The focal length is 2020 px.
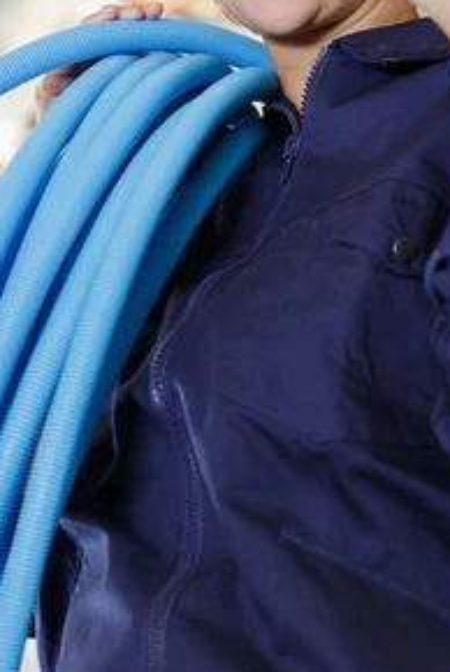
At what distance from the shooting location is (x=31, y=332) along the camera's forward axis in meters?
1.58

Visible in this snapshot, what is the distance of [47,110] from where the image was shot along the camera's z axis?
1.70m

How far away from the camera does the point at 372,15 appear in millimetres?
1573

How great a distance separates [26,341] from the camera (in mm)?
1555

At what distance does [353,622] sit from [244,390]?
6.8 inches

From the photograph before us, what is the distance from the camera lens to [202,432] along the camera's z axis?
134cm

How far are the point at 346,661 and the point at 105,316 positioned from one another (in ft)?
1.16

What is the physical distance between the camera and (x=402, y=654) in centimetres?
126

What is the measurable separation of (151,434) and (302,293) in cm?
17

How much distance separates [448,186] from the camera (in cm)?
136

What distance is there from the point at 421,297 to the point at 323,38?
1.10 ft

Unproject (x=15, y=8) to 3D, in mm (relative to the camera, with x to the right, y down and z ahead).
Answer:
(-396, -618, 3781)

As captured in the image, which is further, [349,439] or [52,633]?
[52,633]

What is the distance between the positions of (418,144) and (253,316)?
0.53 feet

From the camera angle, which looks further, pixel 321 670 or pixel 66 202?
pixel 66 202

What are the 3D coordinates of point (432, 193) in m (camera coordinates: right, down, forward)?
(0.14, -0.10, 1.35)

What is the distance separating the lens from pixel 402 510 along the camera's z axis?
129cm

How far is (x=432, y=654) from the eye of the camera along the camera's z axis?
49.8 inches

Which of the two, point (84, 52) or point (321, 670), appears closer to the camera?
point (321, 670)

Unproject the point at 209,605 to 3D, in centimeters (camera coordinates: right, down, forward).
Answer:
(-1, 17, 130)

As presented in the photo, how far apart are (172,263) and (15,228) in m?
0.13
